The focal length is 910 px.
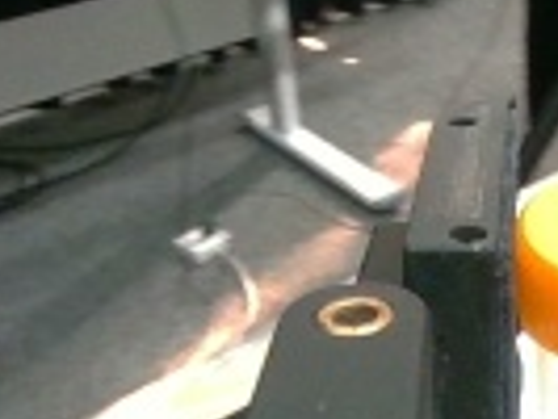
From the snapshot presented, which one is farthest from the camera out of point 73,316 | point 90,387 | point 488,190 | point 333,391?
point 73,316

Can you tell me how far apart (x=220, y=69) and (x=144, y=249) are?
2.546 ft

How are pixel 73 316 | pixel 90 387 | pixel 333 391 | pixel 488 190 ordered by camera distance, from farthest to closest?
1. pixel 73 316
2. pixel 90 387
3. pixel 488 190
4. pixel 333 391

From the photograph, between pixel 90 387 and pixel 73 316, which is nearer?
pixel 90 387

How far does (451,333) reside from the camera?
78 millimetres

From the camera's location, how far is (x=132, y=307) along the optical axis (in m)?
1.609

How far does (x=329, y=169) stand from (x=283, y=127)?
0.583 feet

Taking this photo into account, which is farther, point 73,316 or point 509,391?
point 73,316

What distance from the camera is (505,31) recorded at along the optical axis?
2441 millimetres

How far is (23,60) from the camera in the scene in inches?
67.77

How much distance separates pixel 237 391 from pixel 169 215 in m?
1.358

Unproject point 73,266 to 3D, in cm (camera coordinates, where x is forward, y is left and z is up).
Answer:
(173.8, 33.9, -9.4)

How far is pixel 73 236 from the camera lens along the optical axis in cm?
181.7

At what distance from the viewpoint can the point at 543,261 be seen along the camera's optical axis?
0.092 meters

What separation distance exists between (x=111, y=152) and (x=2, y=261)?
0.384m

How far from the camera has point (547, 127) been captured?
1.621 metres

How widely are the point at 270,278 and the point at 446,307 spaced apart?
5.060ft

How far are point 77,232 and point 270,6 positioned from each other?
1.816 ft

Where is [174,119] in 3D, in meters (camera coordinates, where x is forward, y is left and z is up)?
(2.181, 0.223, 0.207)

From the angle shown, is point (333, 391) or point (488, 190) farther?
point (488, 190)

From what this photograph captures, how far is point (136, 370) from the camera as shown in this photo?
1472mm

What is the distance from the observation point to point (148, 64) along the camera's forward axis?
184.1 centimetres

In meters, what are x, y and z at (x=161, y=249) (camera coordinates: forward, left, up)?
(1.749, 0.196, -0.068)
